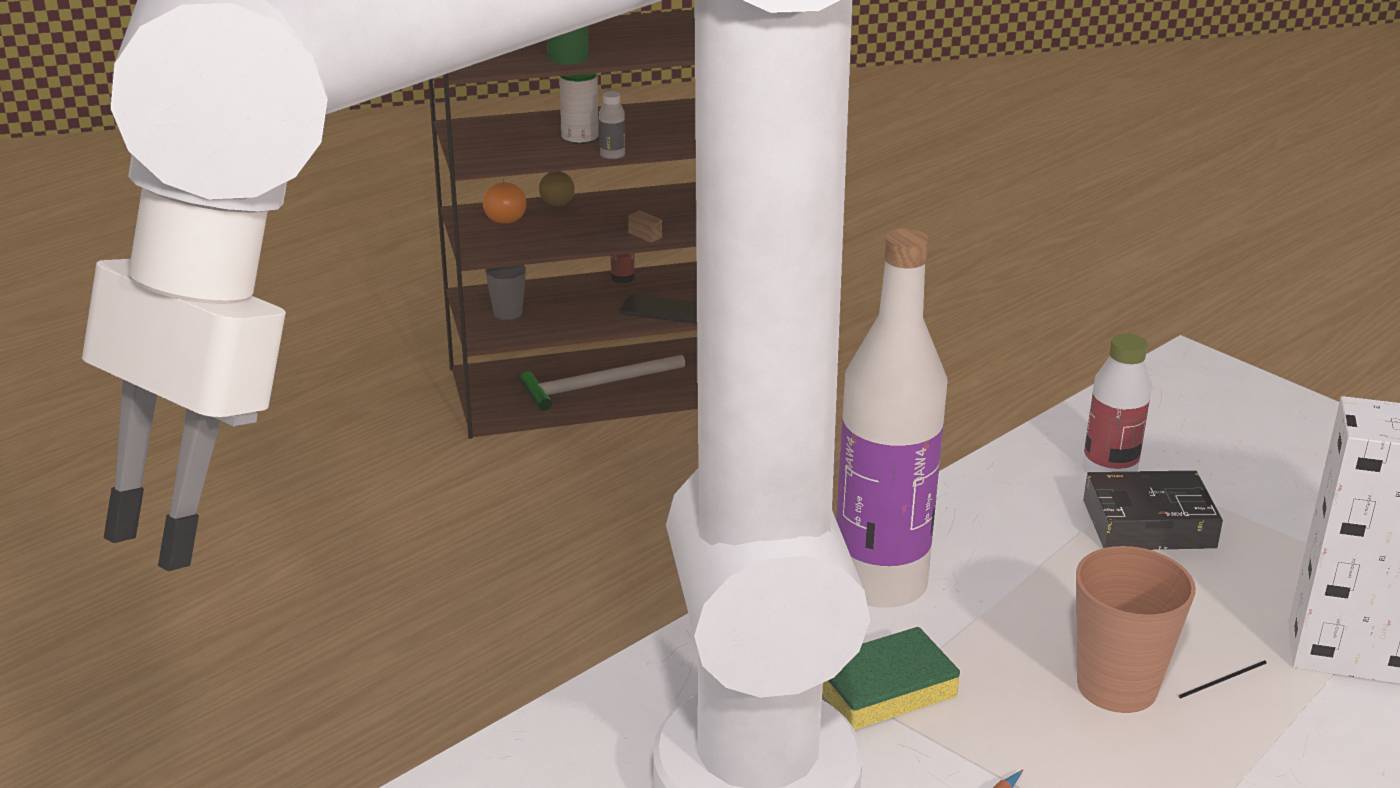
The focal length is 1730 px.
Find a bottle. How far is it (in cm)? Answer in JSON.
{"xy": [893, 435], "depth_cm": 126.8}
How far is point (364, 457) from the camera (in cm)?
313.3
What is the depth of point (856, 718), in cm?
121.6
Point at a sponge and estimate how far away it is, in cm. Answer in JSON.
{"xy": [892, 678], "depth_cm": 123.4}
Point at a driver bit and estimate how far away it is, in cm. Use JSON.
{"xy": [1222, 679], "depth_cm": 127.1}
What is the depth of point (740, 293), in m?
0.942
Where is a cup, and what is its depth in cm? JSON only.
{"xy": [1126, 640], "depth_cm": 119.9}
